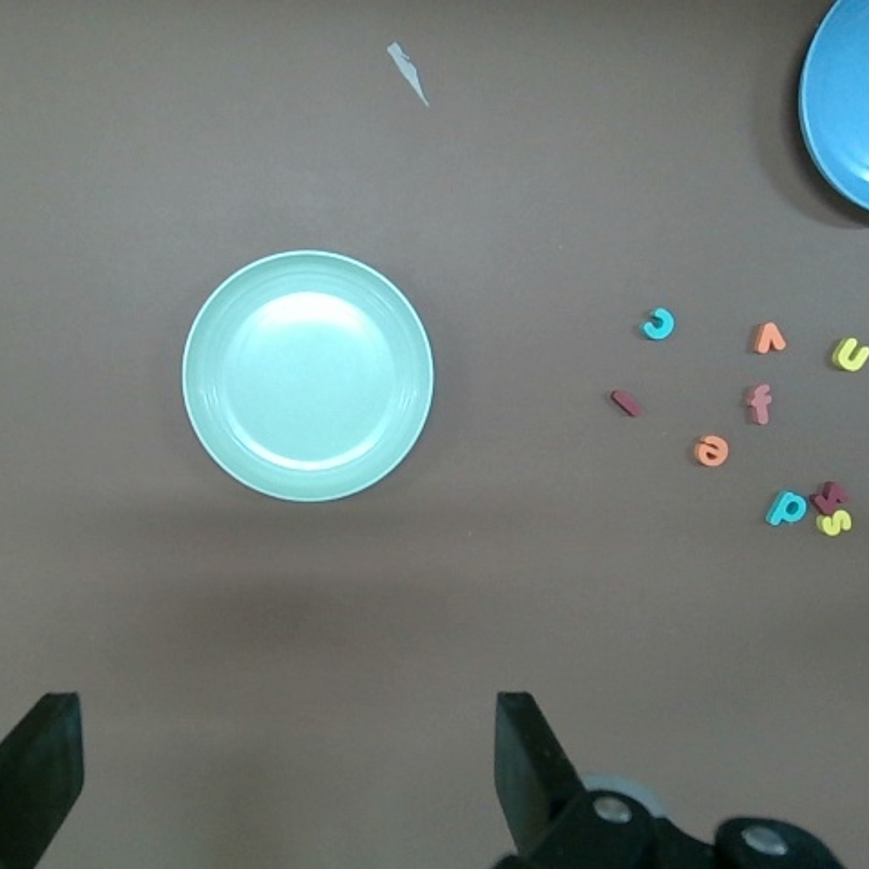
How far off is the green plate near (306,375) from the hand's fingertips?
1) 24 cm
2) 42 cm
Answer: 2)
